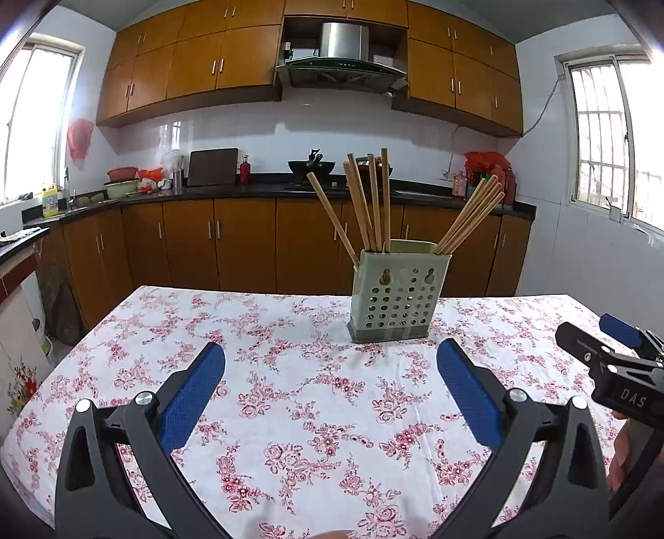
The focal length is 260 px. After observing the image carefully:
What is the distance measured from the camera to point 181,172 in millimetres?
1724

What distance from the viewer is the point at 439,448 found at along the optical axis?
0.640 ft

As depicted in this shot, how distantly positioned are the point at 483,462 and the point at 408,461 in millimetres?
83

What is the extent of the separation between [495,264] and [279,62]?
214.2 centimetres

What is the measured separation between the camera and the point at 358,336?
1.217 ft

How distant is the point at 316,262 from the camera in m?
1.56

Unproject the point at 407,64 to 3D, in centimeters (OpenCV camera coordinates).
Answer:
(53.9, -144.4, 131.4)

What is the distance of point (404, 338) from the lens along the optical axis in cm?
38.4

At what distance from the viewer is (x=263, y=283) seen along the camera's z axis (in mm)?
1576

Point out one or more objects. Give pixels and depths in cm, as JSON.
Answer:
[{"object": "flowered tablecloth", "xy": [291, 414], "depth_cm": 24.0}]

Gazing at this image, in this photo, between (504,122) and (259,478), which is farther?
(504,122)

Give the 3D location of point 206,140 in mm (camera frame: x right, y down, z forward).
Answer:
(-1011, -1053, 1716)

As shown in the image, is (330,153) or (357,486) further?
(330,153)

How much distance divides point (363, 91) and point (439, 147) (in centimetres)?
79.0

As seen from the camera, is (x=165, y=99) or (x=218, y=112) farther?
(x=218, y=112)

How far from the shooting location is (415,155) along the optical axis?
1894mm

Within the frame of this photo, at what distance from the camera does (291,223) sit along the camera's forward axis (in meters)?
1.46

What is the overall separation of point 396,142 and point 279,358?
6.554 feet
